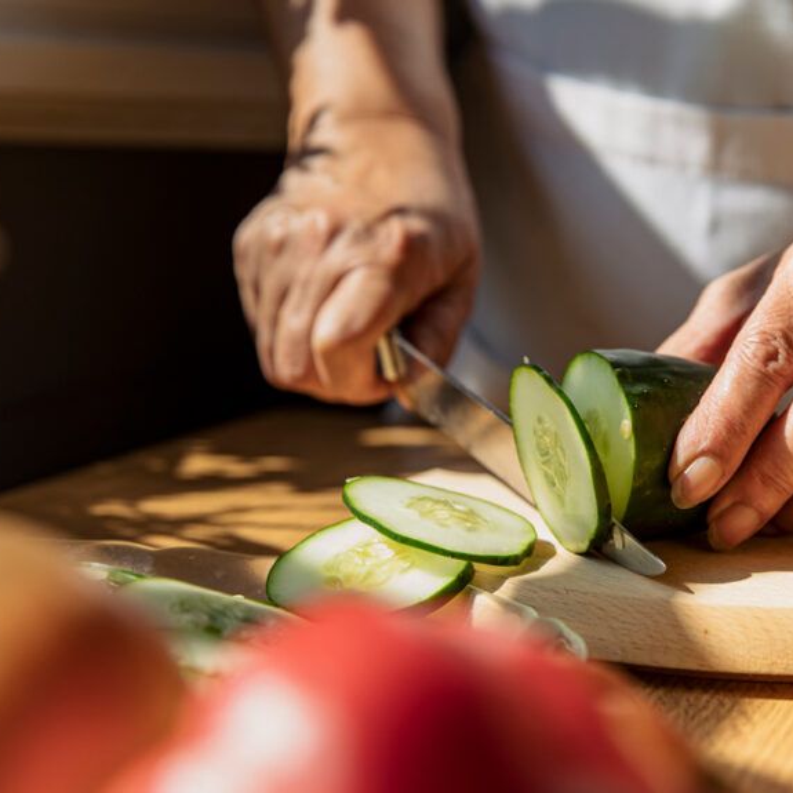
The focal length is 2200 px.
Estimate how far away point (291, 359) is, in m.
0.884
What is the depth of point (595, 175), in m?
0.952
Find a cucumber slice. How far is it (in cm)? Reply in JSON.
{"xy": [363, 568], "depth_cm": 64.7}
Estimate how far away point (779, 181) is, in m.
0.898
